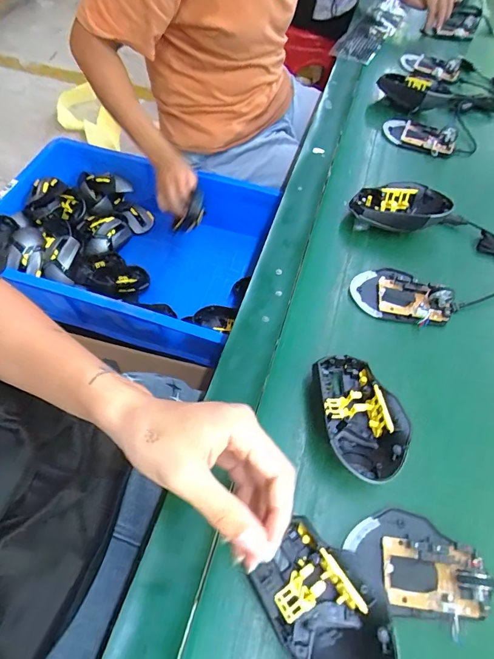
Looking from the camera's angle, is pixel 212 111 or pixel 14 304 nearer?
pixel 14 304

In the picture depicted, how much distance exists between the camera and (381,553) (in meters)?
0.302

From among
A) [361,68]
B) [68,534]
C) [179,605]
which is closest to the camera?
[179,605]

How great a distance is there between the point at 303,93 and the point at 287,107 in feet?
0.248

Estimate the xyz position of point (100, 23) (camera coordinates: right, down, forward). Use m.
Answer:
(-0.240, -0.501, 0.618)

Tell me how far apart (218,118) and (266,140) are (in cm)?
11.3

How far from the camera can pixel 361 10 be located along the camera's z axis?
86.6 cm

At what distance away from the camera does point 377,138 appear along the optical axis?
23.35 inches

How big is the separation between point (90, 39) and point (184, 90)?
185 millimetres

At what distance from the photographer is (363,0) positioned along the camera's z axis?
0.839m

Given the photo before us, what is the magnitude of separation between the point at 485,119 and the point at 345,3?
88.9 cm

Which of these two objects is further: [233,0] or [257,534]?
[233,0]

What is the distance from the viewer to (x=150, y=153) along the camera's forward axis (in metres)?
0.721

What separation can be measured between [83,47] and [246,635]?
2.753ft

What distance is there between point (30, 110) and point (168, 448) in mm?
2194

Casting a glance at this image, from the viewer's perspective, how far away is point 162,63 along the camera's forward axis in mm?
737

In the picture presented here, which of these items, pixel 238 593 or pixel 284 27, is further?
pixel 284 27

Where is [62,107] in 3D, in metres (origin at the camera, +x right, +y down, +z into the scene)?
(-0.849, -1.022, 1.737)

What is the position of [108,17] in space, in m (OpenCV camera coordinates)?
(-0.222, -0.503, 0.607)

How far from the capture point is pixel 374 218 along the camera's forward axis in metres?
0.463

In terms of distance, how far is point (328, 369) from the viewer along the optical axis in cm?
36.1

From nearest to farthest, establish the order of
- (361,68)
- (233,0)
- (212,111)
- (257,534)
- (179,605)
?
(257,534) → (179,605) → (233,0) → (361,68) → (212,111)

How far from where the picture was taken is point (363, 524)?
310mm
